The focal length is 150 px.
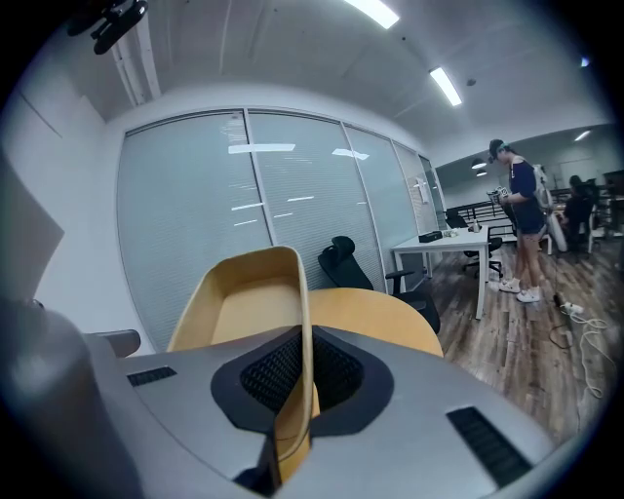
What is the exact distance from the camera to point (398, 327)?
390mm

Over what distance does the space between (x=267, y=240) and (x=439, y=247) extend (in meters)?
1.505

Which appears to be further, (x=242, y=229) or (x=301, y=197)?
(x=301, y=197)

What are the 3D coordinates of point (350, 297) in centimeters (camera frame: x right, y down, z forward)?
(19.8, 22.9, 71.3)

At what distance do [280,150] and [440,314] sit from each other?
2262 millimetres

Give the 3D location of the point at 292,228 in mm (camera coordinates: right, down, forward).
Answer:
(-141, -184, 1114)

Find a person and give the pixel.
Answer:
(519, 219)

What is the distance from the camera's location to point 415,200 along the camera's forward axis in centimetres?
206.3

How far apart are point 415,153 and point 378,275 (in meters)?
2.827

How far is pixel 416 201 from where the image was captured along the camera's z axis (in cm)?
207.7

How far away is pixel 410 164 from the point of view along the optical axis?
6.988 ft

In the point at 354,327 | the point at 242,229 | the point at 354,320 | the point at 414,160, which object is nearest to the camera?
the point at 354,327

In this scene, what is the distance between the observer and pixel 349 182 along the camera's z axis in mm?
1394

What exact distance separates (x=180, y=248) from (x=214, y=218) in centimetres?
29.2

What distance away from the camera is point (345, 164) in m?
1.385

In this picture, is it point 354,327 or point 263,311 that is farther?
point 354,327

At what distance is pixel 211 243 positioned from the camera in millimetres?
861

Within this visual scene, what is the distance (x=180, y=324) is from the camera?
4.48 inches
